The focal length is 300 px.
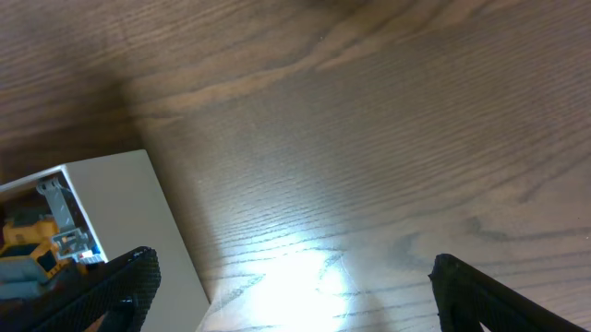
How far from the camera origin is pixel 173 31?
28.9 cm

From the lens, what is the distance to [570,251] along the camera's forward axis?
0.287m

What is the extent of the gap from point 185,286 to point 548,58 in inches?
15.74

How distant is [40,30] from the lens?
0.300 metres

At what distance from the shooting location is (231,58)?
11.36 inches

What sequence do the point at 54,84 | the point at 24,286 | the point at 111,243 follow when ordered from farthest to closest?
the point at 54,84
the point at 24,286
the point at 111,243

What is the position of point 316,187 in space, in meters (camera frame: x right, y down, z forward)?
(0.023, 0.023, 0.301)

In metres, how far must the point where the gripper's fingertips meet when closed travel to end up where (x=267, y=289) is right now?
0.249

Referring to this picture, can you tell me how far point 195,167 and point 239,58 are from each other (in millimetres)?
118

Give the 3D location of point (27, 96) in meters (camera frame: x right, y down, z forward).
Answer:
(-0.279, -0.072, 0.312)

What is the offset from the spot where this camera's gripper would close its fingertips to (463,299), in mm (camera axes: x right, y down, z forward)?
(45, 1, -17)

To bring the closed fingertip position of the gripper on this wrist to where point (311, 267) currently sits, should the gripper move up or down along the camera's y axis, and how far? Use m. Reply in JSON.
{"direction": "down", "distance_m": 0.073}

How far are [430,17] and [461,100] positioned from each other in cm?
8.1

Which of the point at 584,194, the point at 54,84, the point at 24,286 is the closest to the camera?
the point at 24,286

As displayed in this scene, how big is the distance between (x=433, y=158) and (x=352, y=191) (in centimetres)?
8.3

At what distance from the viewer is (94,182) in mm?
228

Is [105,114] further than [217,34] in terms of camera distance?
Yes

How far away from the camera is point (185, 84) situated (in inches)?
11.66

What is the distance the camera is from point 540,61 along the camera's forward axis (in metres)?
0.265

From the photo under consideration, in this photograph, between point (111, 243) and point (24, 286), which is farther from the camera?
point (24, 286)

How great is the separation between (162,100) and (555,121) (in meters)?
0.373

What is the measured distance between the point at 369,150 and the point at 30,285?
1.063ft

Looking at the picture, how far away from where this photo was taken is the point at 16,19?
0.985 feet

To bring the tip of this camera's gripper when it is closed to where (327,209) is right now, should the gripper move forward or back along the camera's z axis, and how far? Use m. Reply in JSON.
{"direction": "forward", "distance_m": 0.208}

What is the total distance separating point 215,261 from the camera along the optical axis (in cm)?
32.2

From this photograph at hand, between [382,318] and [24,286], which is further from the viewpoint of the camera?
[382,318]

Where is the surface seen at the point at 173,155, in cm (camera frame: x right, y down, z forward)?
(-12.3, -1.0, 30.8)
